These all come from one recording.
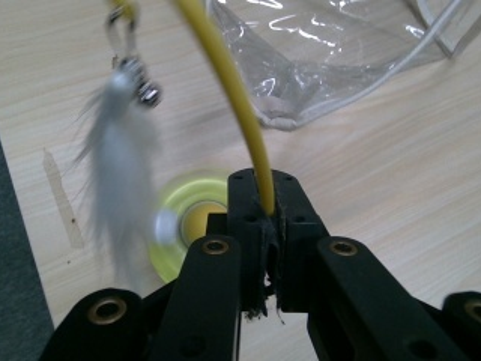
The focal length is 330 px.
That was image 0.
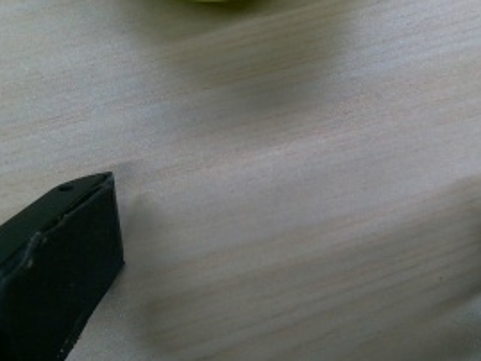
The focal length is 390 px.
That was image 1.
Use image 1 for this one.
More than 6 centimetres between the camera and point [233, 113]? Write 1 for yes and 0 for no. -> 1
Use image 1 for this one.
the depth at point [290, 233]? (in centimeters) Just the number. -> 9.9
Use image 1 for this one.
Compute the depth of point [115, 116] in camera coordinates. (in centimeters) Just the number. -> 10.7
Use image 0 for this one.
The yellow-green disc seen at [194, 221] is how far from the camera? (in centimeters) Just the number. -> 25.6
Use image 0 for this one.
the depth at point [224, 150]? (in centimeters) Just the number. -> 29.5
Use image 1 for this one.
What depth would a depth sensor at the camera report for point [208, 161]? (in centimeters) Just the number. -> 10.3
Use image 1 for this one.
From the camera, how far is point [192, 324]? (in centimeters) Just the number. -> 9.9
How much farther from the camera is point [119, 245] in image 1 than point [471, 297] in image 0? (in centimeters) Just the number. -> 3.9
